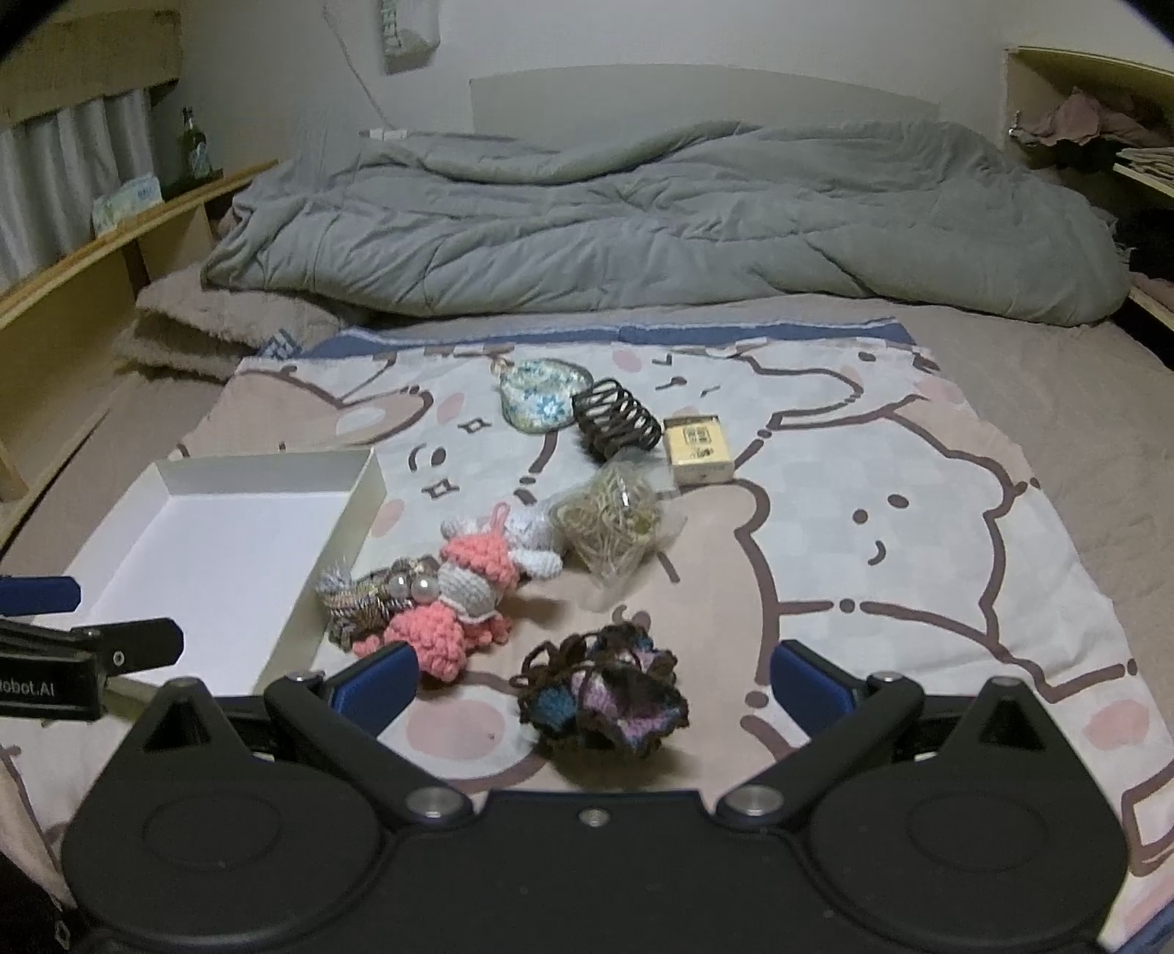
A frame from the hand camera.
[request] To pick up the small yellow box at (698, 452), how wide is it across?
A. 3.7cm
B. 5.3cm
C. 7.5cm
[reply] B. 5.3cm
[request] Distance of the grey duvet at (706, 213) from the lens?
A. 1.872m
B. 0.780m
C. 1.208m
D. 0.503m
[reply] B. 0.780m
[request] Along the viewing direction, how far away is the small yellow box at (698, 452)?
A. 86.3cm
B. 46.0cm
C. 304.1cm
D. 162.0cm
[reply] B. 46.0cm
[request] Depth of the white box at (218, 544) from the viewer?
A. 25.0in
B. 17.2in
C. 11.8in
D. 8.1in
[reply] B. 17.2in
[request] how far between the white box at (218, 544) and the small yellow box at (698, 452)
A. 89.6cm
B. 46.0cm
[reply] B. 46.0cm
